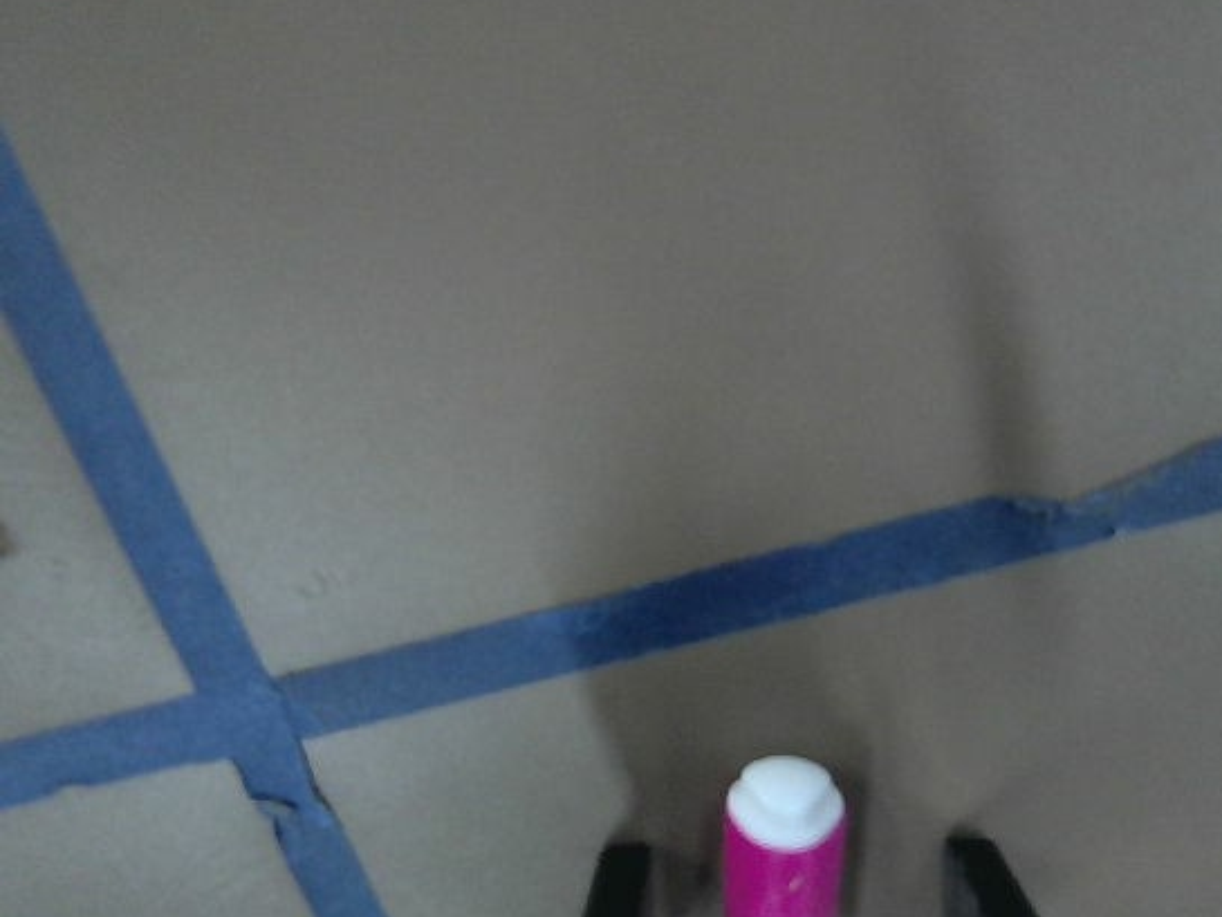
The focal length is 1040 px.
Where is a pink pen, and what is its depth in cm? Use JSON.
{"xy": [785, 835], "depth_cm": 13.4}
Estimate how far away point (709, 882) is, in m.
0.149
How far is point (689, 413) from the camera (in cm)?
12.3
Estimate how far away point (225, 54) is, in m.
0.108
